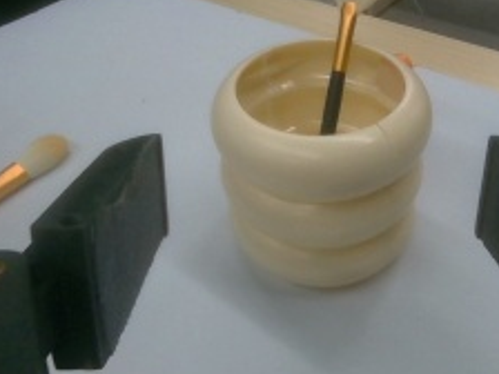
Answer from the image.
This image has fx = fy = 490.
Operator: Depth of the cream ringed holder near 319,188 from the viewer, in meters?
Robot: 0.200 m
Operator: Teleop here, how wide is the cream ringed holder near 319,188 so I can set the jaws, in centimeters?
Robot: 9.7 cm
